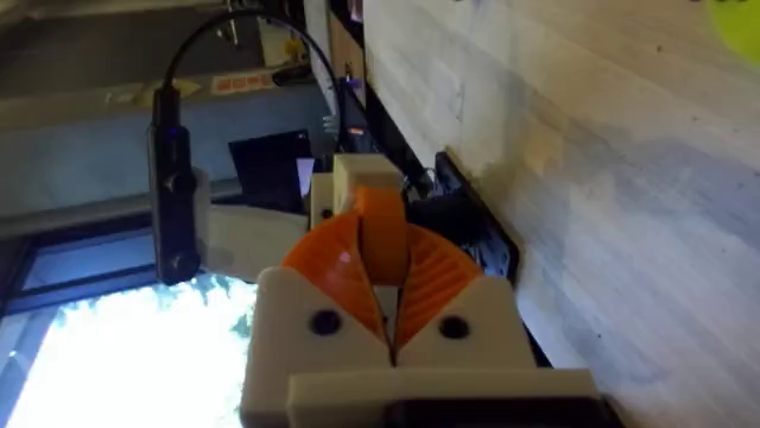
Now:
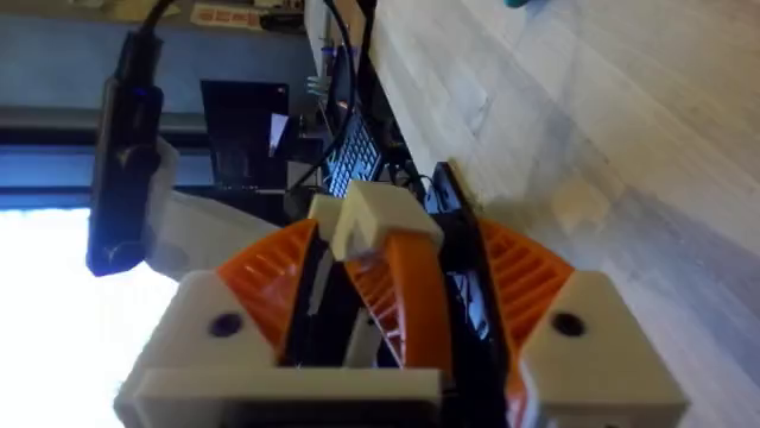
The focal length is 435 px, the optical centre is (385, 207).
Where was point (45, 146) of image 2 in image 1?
[104, 232]
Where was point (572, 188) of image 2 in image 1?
[535, 135]
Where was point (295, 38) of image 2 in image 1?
[305, 87]
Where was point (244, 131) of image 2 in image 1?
[274, 180]
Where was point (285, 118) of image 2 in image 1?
[311, 161]
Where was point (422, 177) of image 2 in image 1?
[427, 170]
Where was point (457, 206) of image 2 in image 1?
[458, 185]
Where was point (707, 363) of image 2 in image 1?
[655, 241]
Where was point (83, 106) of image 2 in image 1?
[131, 189]
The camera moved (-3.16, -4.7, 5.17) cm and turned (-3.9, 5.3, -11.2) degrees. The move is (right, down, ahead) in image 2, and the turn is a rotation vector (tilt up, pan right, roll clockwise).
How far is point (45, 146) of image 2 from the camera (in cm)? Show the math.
Match in image 1: (104, 232)
Lens distortion: small
Corrected for the turn = (104, 232) rotated by (3.9, -5.3, 11.2) degrees = (46, 140)
Shift in y = 140 - 146 = -6 px, too small to triangulate
Depth by eye ≈ 282.9 cm
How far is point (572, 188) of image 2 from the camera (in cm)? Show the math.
Match in image 1: (535, 135)
Lens distortion: small
Corrected for the turn = (535, 135) rotated by (3.9, -5.3, 11.2) degrees = (507, 133)
Shift in x = 507 - 572 = -65 px
Pixels from centre = 507 - 385 = 122 px
Depth = (focal length · move right - pixels from centre · move ahead) / shift = (435 · (-3.16) - 122 · 5.17) / (-65) = (-1374.6 - 630.74) / (-65) = -2005.34 / (-65) = 30.9 cm
